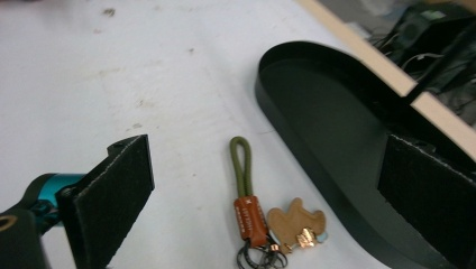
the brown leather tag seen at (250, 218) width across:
0.8 inches
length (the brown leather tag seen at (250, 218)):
1.5 inches
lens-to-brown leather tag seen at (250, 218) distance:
7.7 inches
